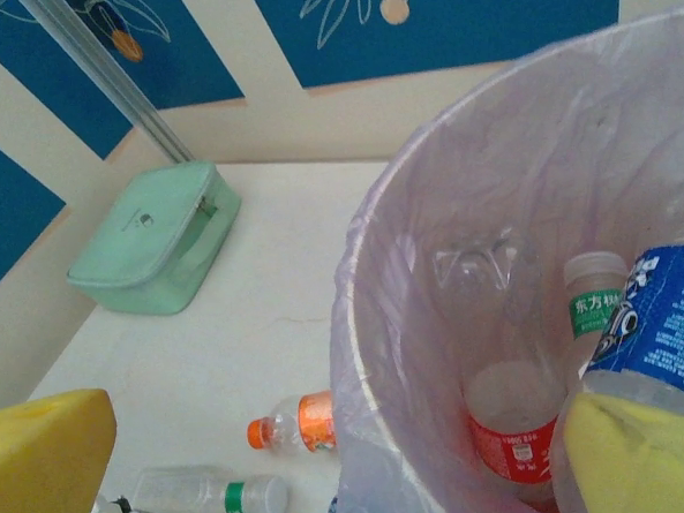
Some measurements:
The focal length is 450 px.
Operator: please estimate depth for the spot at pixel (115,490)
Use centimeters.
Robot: Close to 54.7 cm.
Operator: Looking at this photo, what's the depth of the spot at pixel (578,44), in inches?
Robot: 9.0 in, roughly.
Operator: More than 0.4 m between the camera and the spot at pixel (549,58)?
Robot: Nope
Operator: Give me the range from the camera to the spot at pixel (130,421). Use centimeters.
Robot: Around 60.4 cm.
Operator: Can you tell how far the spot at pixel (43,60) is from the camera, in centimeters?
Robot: Roughly 74.7 cm from the viewpoint.
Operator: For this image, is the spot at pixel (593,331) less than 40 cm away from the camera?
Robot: Yep
